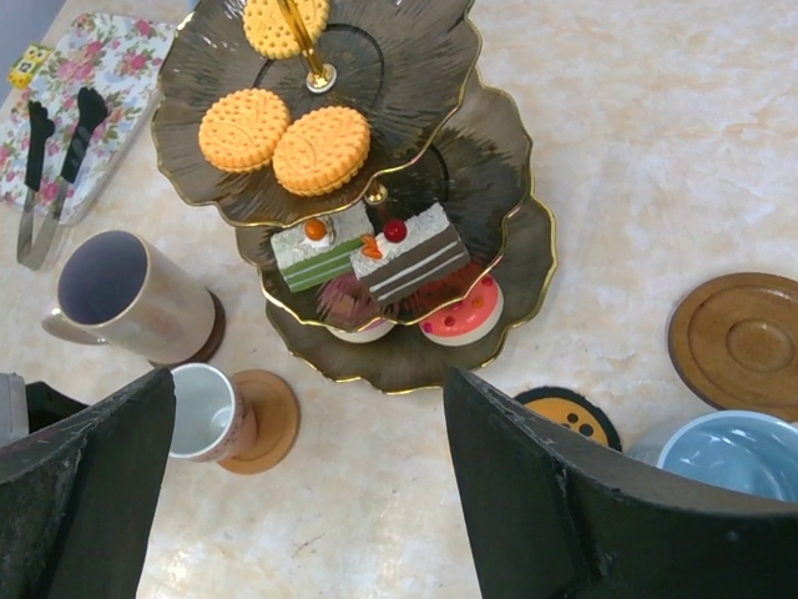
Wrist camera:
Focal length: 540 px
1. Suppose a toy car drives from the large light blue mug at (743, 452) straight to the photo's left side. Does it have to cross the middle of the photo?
yes
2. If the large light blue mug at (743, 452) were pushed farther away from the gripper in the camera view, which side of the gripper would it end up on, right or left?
right
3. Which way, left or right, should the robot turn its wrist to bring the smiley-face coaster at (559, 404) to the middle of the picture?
right
